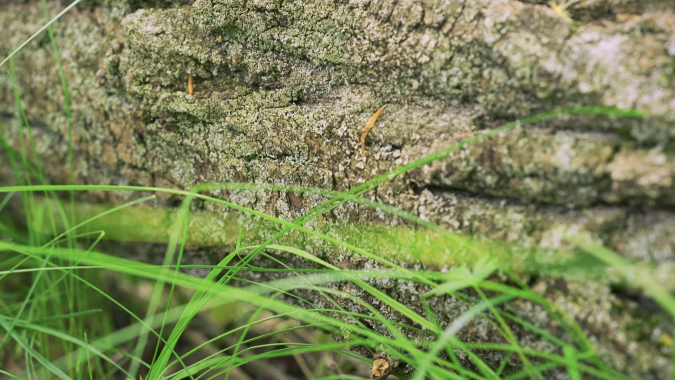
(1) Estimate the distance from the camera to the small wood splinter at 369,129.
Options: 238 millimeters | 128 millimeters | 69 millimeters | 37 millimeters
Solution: 238 millimeters
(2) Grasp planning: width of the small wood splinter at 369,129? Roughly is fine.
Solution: 3 millimeters
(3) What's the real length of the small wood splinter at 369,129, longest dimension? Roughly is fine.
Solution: 21 millimeters
